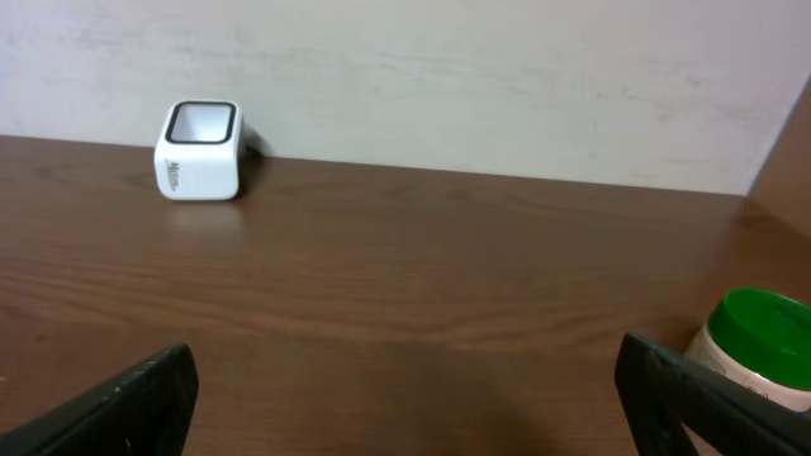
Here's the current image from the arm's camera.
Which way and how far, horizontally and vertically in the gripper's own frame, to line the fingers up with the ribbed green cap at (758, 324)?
right: 8.7 inches; down: 3.5 inches
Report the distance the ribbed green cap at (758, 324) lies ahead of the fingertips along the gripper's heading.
5.3 inches
